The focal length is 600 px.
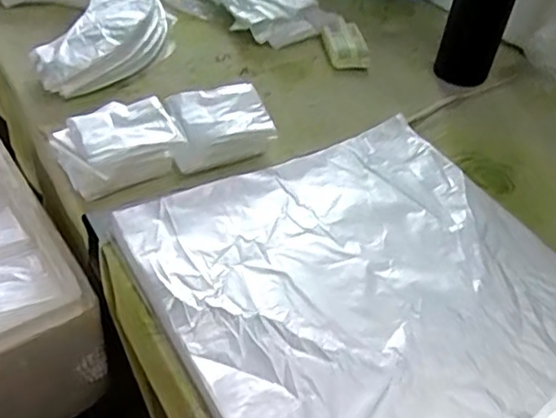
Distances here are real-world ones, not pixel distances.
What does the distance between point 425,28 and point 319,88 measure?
229 millimetres

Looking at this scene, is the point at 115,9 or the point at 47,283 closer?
the point at 47,283

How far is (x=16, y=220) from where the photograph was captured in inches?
22.44

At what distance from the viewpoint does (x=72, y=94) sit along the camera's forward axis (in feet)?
2.072

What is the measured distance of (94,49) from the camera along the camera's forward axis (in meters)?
0.636

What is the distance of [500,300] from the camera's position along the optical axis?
1.441 ft

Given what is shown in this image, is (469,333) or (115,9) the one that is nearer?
(469,333)

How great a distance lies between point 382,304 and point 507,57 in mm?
447

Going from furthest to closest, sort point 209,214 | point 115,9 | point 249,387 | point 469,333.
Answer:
1. point 115,9
2. point 209,214
3. point 469,333
4. point 249,387

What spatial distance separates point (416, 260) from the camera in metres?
0.467

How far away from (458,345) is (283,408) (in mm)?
130

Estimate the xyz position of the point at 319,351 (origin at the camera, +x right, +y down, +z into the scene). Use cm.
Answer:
(2.8, 9.6, 40.1)

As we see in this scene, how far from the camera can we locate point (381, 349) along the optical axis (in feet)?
1.322

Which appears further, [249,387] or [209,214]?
[209,214]

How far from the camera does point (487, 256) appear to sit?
0.472m

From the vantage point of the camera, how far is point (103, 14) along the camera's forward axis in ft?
2.216

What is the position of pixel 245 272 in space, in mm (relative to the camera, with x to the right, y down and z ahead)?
(-24, 48, 450)

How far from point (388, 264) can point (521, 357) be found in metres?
0.114

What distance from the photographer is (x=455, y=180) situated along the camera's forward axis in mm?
541

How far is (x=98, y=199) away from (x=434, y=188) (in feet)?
0.978

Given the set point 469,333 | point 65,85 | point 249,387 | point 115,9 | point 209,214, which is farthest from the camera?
point 115,9

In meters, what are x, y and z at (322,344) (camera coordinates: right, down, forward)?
(0.030, 0.092, 0.405)

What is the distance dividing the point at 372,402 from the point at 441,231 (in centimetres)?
17.5
